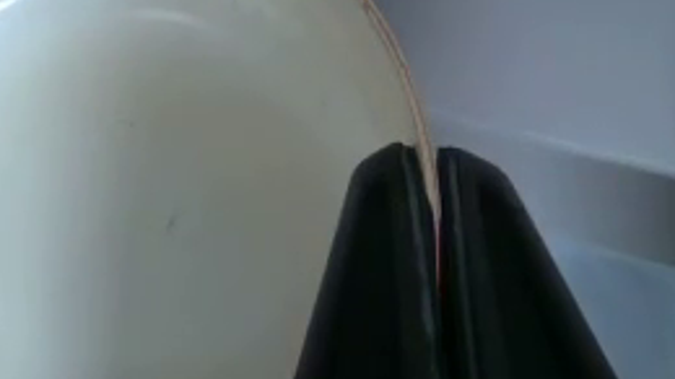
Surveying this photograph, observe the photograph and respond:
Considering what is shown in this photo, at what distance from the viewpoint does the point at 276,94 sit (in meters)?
0.155

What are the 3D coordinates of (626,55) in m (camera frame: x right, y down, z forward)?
(0.183, -0.085, 0.526)

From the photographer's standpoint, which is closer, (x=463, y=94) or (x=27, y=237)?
(x=27, y=237)

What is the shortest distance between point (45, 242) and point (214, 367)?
42mm

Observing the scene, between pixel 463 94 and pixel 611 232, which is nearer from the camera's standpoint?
pixel 463 94

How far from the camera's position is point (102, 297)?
16.2cm

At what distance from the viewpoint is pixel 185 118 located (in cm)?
16.1

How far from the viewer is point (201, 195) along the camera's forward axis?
6.28 inches

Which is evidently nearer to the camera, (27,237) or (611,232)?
(27,237)

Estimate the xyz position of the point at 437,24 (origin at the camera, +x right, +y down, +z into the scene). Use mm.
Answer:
(67, -109, 554)

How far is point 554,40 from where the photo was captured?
1.763ft

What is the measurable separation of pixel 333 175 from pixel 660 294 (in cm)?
79.2

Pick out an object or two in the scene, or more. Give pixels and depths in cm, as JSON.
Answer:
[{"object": "plate", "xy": [9, 305], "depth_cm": 16.4}]

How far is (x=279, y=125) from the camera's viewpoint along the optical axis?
155 millimetres

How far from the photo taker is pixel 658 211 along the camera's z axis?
762 millimetres

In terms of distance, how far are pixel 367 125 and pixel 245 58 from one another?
0.029 meters

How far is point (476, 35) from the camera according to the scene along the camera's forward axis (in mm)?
548

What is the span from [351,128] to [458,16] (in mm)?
425
